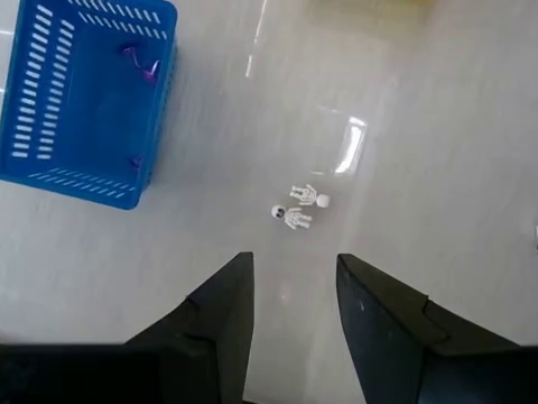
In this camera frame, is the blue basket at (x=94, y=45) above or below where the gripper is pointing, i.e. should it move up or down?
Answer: Up
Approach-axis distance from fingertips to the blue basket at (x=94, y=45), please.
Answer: 0.242 metres
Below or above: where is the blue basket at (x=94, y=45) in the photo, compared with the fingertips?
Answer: Above
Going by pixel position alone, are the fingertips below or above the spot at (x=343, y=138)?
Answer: Below
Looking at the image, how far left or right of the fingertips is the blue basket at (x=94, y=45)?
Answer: 0.157 metres left
